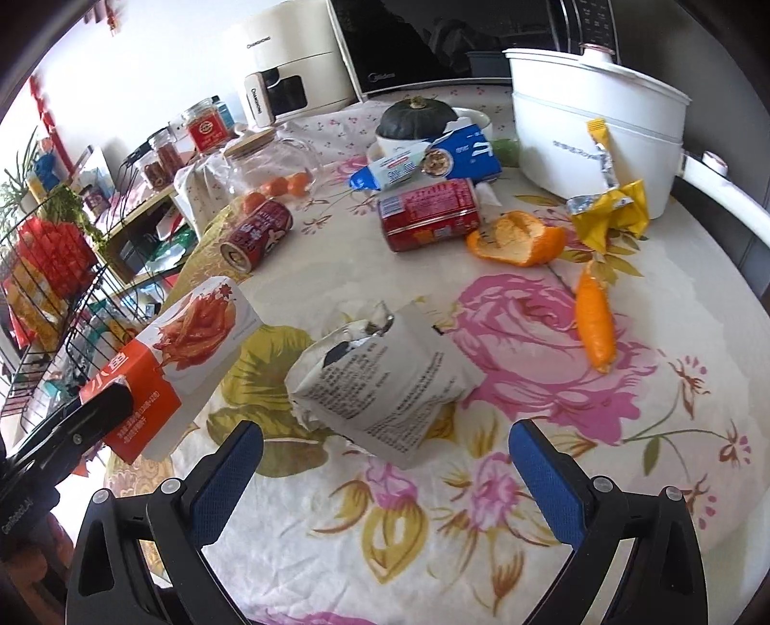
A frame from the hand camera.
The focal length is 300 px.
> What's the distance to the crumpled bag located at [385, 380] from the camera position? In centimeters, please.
13.9 centimeters
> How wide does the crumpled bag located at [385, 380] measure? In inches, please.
3.1 inches
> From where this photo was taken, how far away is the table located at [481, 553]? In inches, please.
4.6 inches
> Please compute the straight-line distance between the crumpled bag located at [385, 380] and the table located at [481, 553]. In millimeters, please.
105 millimeters
